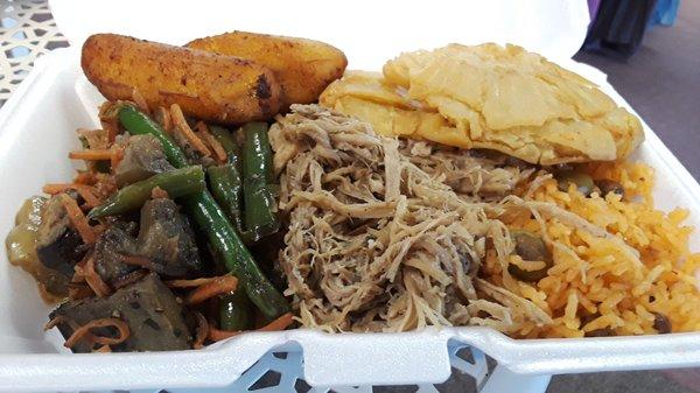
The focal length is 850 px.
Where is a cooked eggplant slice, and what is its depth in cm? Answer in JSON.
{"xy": [137, 314], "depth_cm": 25.3}
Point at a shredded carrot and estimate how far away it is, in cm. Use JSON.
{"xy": [267, 328], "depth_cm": 26.4}
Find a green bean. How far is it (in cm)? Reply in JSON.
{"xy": [212, 224], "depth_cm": 27.5}
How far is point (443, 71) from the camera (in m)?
0.317
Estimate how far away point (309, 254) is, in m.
0.267
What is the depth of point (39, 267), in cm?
27.7
